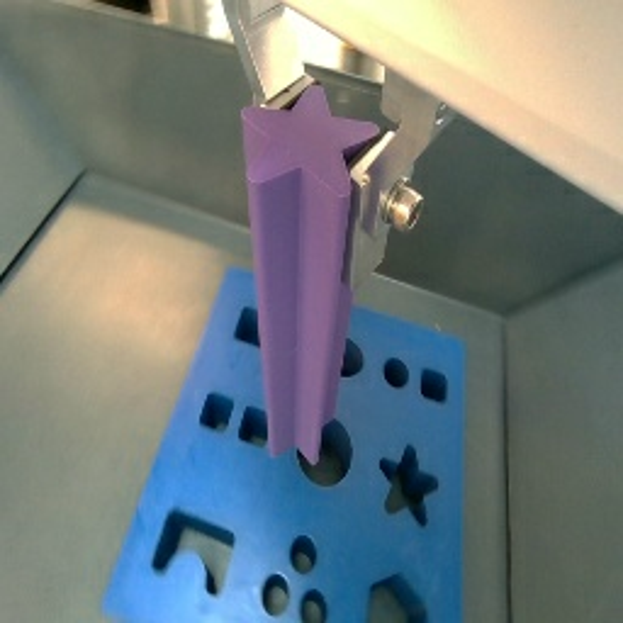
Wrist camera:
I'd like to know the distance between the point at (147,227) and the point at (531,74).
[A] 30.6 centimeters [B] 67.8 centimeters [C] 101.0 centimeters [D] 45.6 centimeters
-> [D] 45.6 centimeters
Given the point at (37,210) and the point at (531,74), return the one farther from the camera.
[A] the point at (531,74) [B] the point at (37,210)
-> [B] the point at (37,210)
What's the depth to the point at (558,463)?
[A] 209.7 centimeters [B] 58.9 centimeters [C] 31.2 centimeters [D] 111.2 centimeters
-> [C] 31.2 centimeters
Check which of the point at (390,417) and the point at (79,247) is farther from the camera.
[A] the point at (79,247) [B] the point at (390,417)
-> [A] the point at (79,247)
